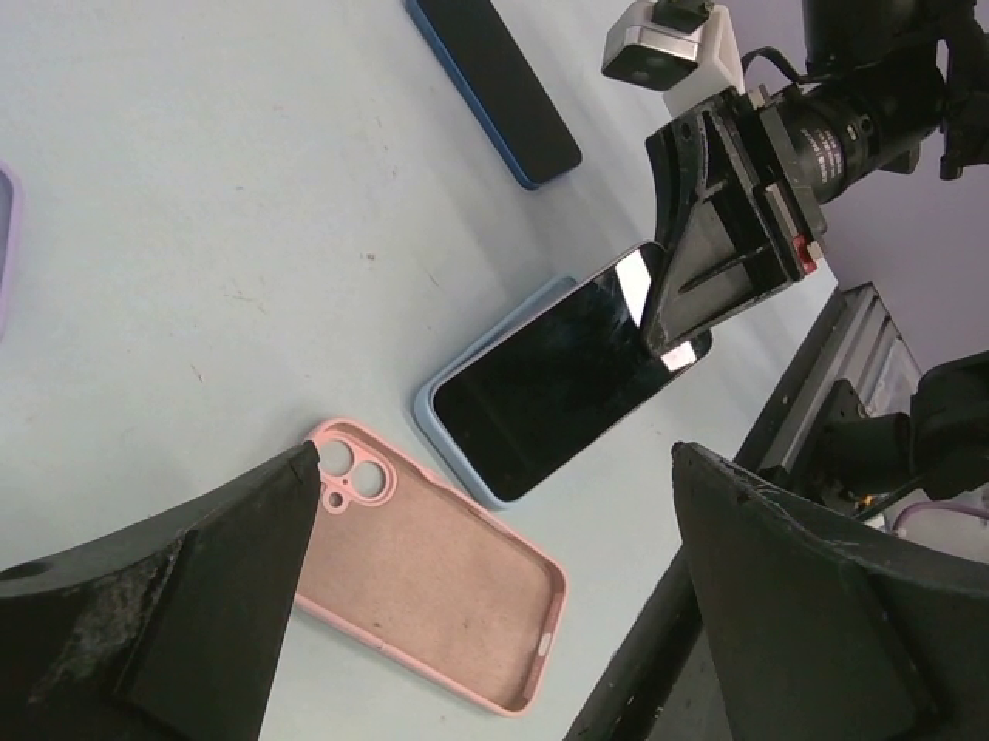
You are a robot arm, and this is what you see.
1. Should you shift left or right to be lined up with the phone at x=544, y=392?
right
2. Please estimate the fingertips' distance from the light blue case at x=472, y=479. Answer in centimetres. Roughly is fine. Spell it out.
fifteen centimetres
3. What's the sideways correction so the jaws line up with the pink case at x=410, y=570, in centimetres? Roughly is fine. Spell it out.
left: four centimetres
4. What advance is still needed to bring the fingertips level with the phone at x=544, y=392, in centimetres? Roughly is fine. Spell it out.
eleven centimetres
